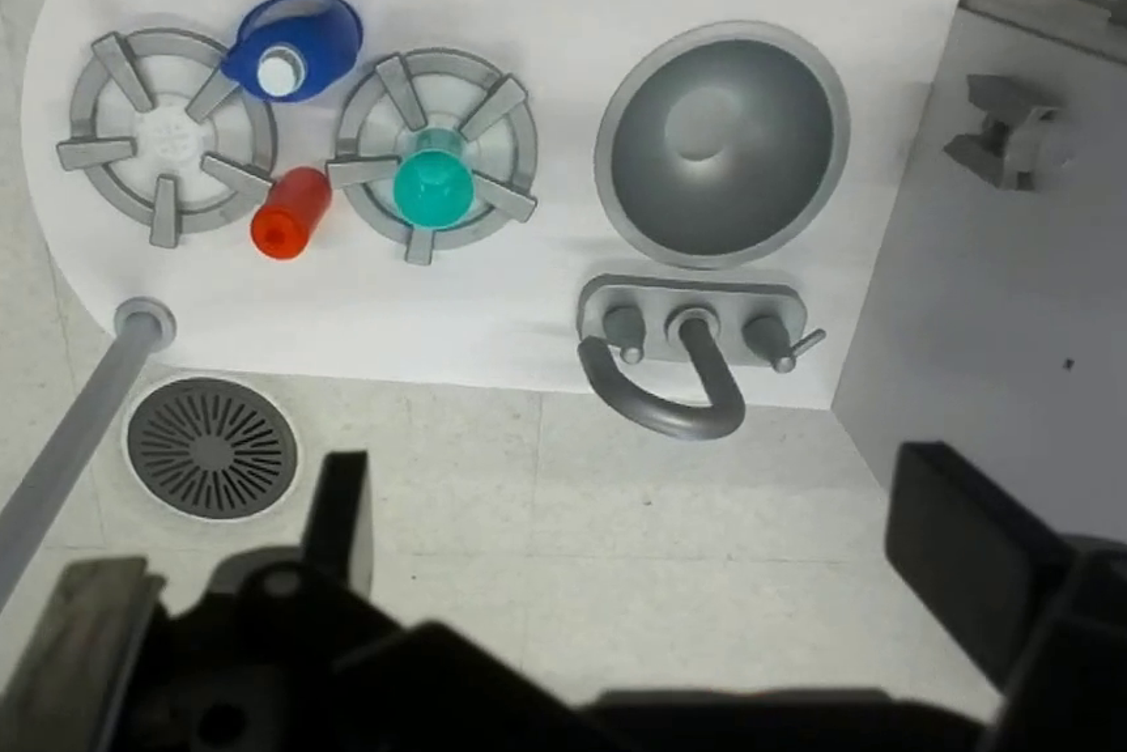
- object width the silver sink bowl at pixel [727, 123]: 16 cm
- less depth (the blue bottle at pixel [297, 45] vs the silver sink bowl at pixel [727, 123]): the blue bottle
